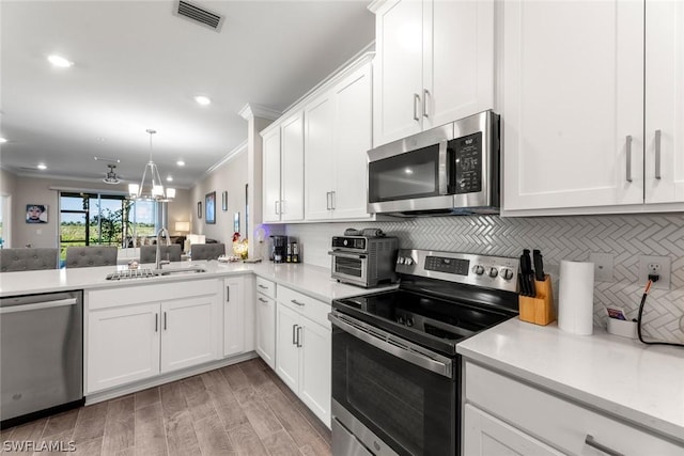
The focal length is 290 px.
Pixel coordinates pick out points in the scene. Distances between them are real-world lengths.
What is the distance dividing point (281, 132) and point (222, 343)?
2060mm

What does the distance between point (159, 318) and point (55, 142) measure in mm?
4588

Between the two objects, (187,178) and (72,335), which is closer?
(72,335)

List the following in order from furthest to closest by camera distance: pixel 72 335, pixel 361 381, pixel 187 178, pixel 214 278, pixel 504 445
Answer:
pixel 187 178, pixel 214 278, pixel 72 335, pixel 361 381, pixel 504 445

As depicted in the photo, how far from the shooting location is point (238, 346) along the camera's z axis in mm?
2664

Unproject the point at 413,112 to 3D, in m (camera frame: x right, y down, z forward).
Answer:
(0.37, -0.60, 1.50)

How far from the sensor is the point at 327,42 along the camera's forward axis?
216cm

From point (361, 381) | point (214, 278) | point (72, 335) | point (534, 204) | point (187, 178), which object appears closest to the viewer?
point (534, 204)

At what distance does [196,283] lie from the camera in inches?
96.3

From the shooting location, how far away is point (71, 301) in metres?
1.93

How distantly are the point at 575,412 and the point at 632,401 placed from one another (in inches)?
4.9

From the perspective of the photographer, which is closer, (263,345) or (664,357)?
(664,357)

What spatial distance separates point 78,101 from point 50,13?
168 centimetres

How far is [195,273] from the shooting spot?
2.47 m

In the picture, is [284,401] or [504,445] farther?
[284,401]

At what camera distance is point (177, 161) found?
20.4 feet

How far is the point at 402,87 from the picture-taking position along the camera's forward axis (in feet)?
5.14

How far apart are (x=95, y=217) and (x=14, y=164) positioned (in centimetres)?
253

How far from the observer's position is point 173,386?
234cm

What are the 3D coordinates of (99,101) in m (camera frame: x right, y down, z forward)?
(-2.68, -1.40, 3.22)

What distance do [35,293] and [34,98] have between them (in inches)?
102

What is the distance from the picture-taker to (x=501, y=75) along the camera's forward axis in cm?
118

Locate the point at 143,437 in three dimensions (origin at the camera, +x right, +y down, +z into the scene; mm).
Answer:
(-1202, 1270, 1764)
